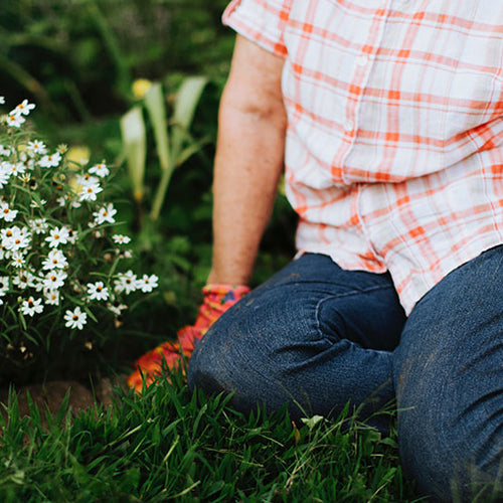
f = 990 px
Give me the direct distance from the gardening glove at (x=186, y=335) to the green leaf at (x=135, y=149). 0.42 metres
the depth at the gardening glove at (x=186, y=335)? 1.36 metres
